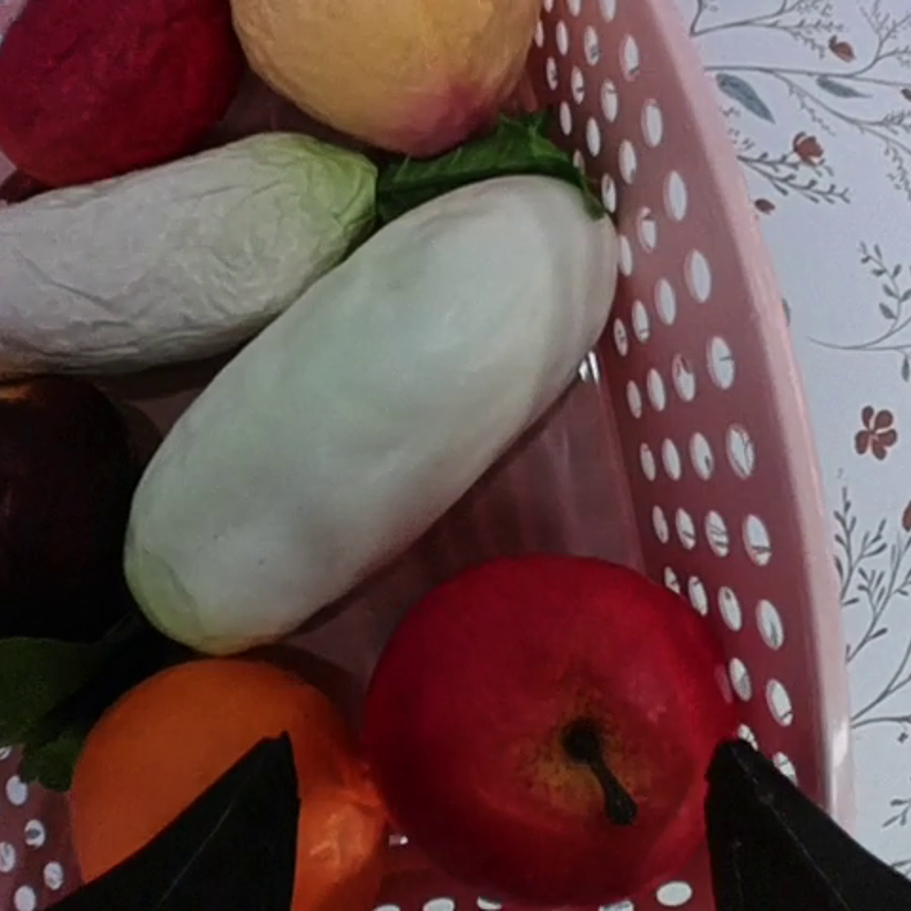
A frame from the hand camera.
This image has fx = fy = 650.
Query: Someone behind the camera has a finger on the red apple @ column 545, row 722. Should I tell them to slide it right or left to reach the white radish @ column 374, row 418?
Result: left
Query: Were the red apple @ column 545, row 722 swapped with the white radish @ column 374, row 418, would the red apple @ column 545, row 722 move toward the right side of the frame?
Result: no
